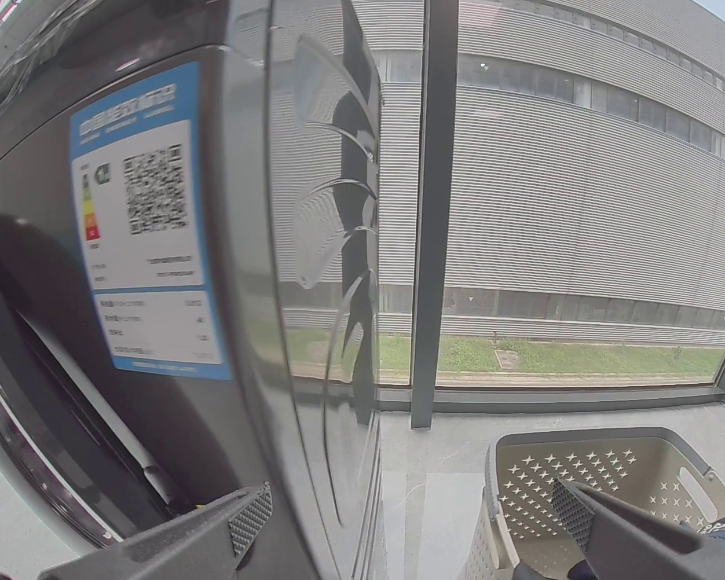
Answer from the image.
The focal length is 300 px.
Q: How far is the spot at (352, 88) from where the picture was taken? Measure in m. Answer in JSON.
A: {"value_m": 0.234}
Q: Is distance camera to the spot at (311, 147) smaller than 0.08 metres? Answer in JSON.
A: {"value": false}
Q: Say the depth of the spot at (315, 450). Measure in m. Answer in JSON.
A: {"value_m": 0.175}
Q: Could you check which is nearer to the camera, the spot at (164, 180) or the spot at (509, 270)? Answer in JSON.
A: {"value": "spot at (164, 180)"}
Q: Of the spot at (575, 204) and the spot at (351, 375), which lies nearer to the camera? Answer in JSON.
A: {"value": "spot at (351, 375)"}
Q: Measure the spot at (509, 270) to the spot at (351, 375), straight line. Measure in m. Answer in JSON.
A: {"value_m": 0.738}
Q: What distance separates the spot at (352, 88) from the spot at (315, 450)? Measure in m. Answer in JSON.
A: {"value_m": 0.277}
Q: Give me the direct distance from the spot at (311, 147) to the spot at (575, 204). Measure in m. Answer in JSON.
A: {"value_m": 0.905}
